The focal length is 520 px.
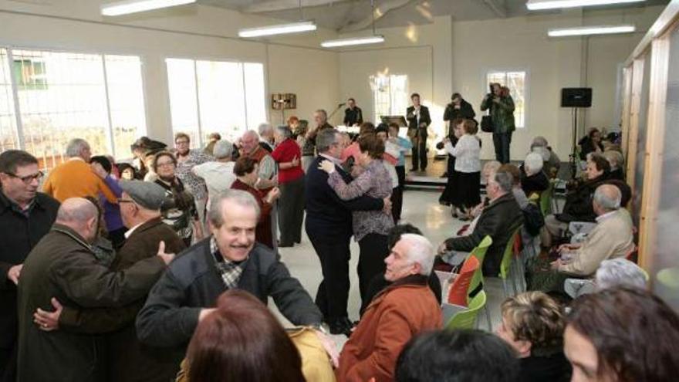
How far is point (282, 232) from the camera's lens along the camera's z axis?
6.47 m

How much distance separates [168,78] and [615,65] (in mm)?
9873

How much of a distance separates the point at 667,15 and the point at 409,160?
9.84m

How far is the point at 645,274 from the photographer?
2.50 m

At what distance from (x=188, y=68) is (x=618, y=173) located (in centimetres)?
753

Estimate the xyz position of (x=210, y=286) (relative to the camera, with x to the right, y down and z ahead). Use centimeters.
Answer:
(-46, 34, 186)

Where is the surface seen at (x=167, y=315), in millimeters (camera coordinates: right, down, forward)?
(-572, 414, 1733)

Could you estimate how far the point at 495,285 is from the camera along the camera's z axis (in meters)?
5.12

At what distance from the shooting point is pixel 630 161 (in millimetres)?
6164

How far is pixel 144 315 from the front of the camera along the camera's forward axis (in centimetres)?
179

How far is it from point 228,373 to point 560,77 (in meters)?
13.0

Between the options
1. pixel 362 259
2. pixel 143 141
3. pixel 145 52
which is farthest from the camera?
pixel 145 52

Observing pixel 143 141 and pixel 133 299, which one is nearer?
pixel 133 299

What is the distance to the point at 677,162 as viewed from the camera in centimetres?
303

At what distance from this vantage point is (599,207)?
3.72 m

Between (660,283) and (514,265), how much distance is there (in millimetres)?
1985

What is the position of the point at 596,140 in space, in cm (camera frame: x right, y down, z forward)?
(445, -87, 902)

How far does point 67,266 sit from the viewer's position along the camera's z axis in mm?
2029

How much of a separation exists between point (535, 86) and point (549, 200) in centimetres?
731

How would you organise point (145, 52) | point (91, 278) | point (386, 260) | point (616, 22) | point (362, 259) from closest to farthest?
point (91, 278)
point (386, 260)
point (362, 259)
point (145, 52)
point (616, 22)

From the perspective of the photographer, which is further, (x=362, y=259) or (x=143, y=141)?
(x=143, y=141)

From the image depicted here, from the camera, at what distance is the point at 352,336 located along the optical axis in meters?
2.35

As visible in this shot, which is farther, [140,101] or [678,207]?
[140,101]
